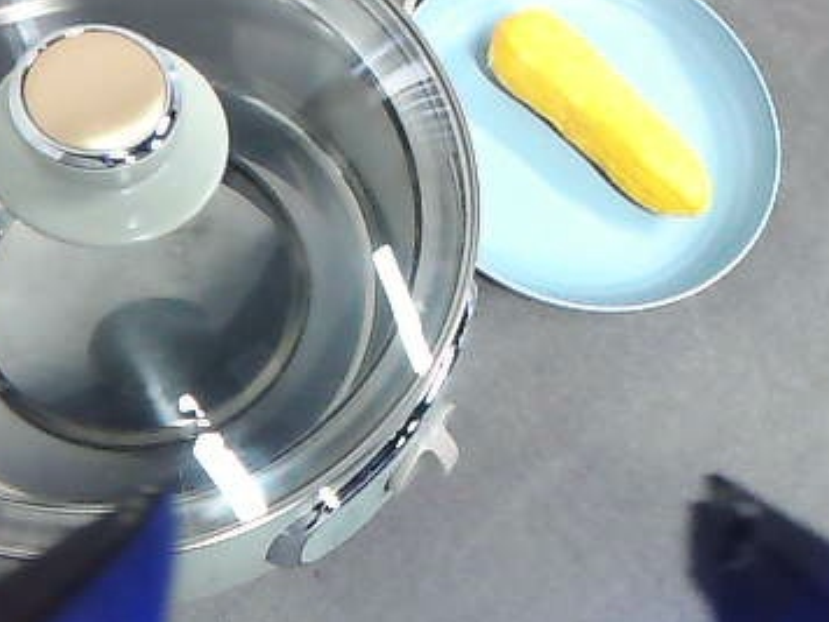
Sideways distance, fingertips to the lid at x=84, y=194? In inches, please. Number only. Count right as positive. -4.0
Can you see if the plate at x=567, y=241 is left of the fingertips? No.
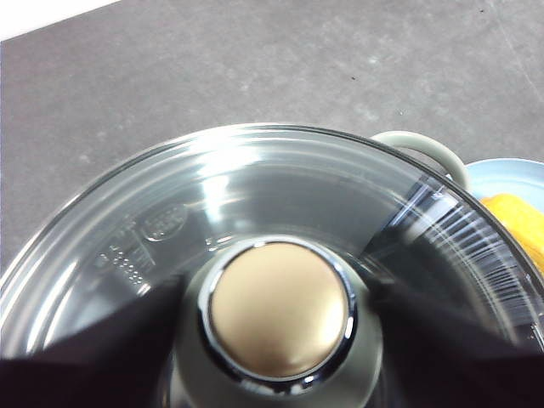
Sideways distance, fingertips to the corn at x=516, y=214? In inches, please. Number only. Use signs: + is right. 7.4
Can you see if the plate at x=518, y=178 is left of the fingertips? No.
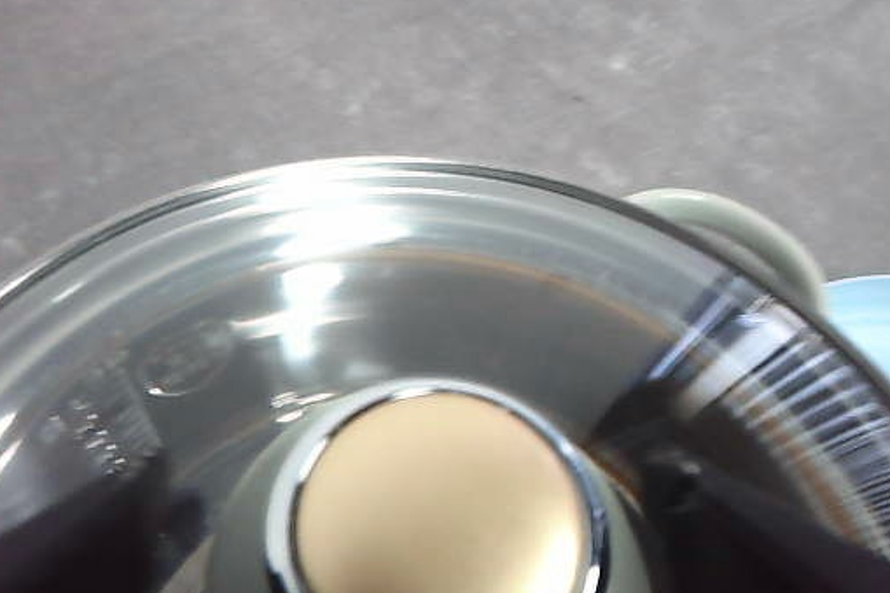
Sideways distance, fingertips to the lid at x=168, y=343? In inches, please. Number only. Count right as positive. -2.1
